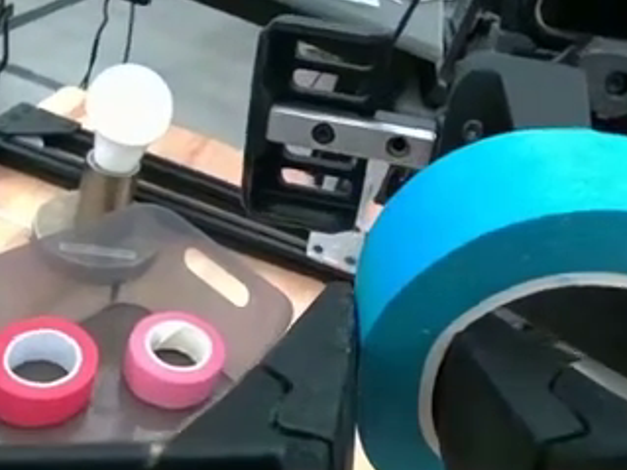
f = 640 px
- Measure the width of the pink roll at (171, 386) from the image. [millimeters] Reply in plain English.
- I'd estimate 60 mm.
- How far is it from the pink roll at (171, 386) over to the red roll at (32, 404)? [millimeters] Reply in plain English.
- About 77 mm.
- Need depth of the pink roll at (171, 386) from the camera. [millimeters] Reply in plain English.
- Around 381 mm.
